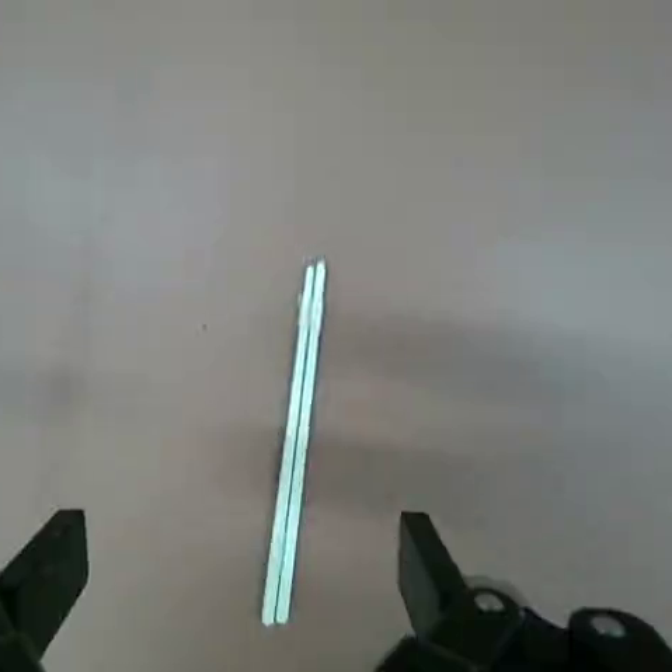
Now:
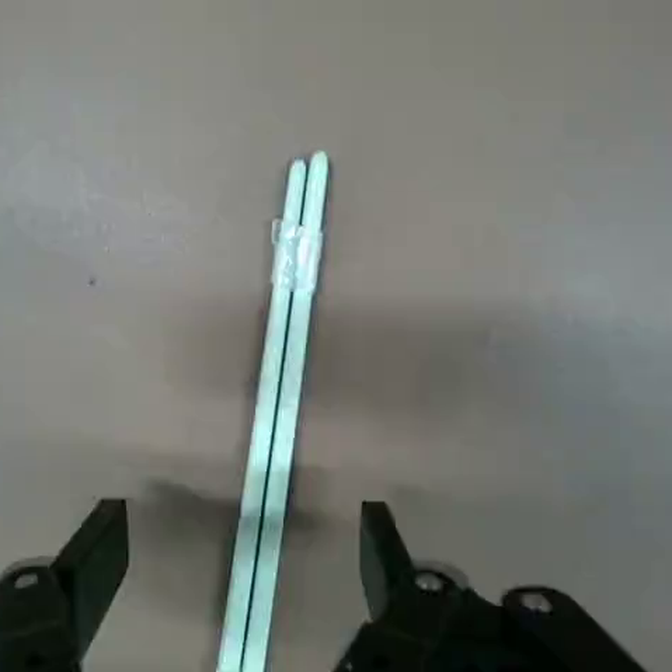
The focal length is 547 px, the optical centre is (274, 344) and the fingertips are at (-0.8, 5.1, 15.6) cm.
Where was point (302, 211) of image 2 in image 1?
[313, 290]
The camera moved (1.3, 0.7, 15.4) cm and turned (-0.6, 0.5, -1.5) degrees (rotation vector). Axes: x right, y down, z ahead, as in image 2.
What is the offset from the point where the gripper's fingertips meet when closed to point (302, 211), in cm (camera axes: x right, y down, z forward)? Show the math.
In image 1: (313, 290)
Lens distortion: small
With the camera's turn undone = (313, 290) rotated by (0.6, -0.5, 1.5) degrees = (310, 285)
Disparity in y = 285 - 211 = 74 px
Pixels from centre = 285 - 344 = -59 px
Depth = (focal length * move down - pixels from centre * move ahead) / disparity = (547 * 0.7 - (-59) * 15.4) / 74 = (382.9 - (-908.6)) / 74 = 1291.5 / 74 = 17.5 cm
Right of the camera = (x - centre x) * depth / focal length = (302 - 274) * 17.5 / 547 = 0.9 cm
Down from the camera = (y - centre y) * depth / focal length = (211 - 344) * 17.5 / 547 = -4.3 cm
From the fingertips = (right, down, depth) - fingertips = (0.9, -4.3, 17.5) - (-0.8, 5.1, 15.6) = (1.7, -9.4, 1.9) cm
Between the fingers? no
